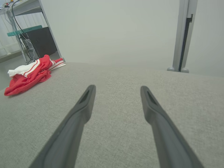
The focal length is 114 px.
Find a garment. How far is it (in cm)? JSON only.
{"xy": [29, 74], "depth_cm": 38.2}
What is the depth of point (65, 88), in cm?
33.4
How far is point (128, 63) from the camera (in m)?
0.747
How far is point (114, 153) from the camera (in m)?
0.166
